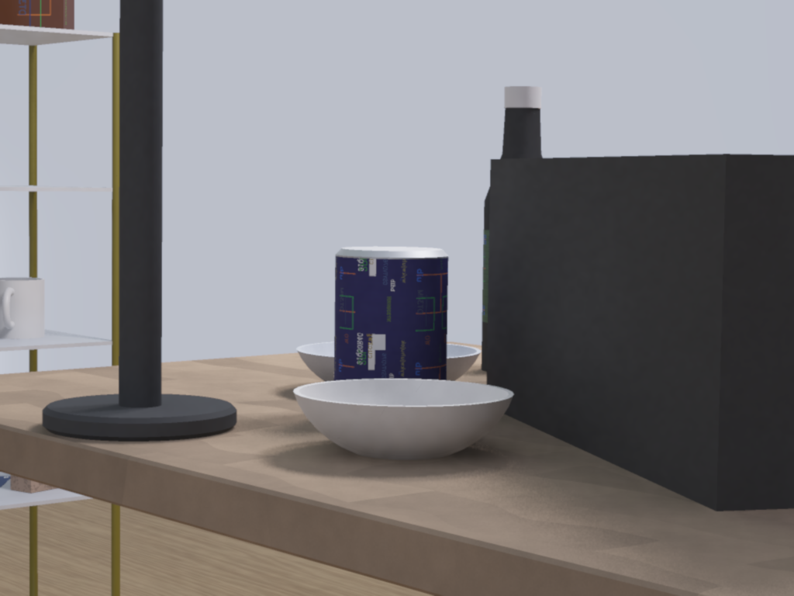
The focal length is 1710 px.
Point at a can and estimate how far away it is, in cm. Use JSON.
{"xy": [391, 313], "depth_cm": 108.9}
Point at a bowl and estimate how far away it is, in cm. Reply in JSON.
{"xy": [403, 423], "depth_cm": 92.2}
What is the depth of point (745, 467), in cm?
82.0
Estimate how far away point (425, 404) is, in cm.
103.2
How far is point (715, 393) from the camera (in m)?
0.819
